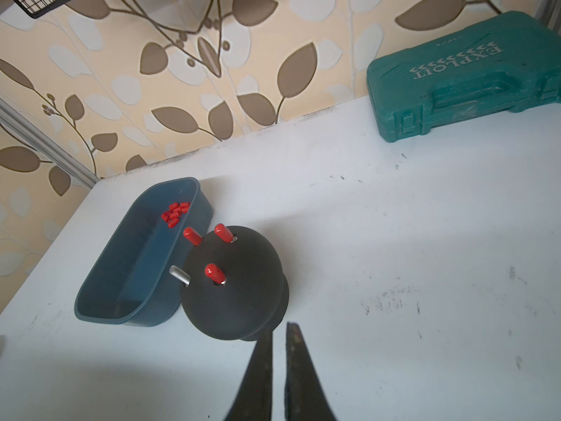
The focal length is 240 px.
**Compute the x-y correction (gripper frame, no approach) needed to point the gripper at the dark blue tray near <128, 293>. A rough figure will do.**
Left by 27 centimeters, then down by 24 centimeters.

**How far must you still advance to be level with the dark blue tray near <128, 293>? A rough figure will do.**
25 centimeters.

